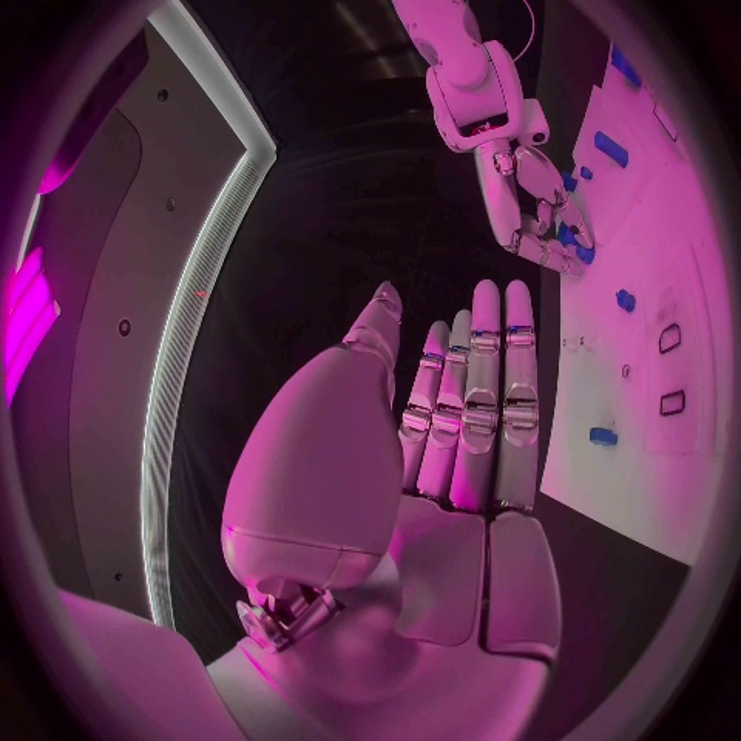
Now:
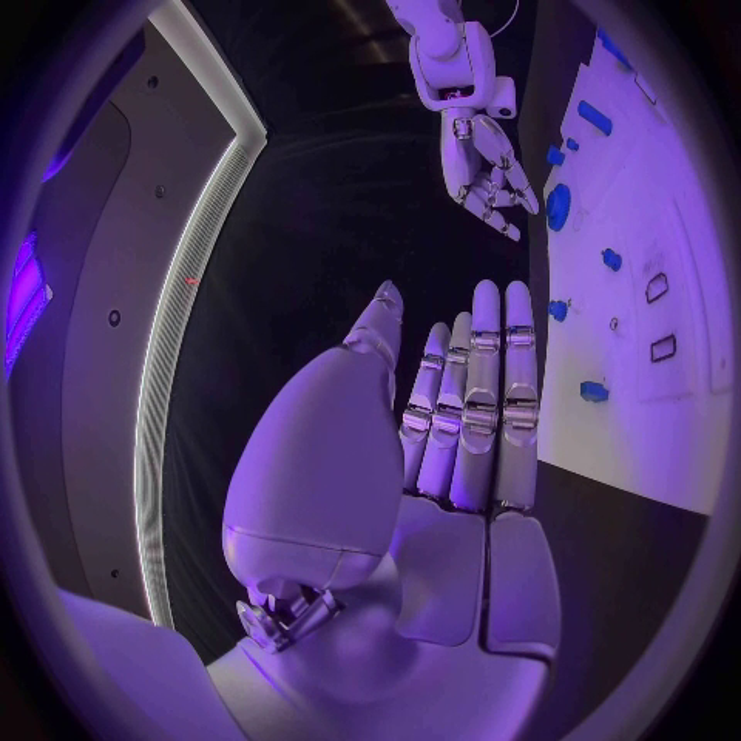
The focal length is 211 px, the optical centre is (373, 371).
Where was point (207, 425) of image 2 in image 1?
[215, 438]
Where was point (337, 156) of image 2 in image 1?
[346, 172]
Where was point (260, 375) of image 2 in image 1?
[268, 393]
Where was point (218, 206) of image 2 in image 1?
[228, 219]
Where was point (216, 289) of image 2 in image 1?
[226, 302]
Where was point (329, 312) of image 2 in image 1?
[338, 333]
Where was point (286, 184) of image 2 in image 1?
[295, 199]
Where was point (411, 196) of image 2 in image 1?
[420, 215]
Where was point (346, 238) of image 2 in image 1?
[355, 257]
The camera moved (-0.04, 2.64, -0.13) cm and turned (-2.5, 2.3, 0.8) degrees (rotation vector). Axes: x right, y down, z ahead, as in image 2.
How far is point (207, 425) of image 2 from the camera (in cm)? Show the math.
Match in image 1: (215, 438)
Lens distortion: too large to triangulate
Estimated depth ≈ 76.3 cm
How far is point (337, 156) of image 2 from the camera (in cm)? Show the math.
Match in image 1: (346, 172)
Lens distortion: too large to triangulate
Estimated depth ≈ 83.7 cm
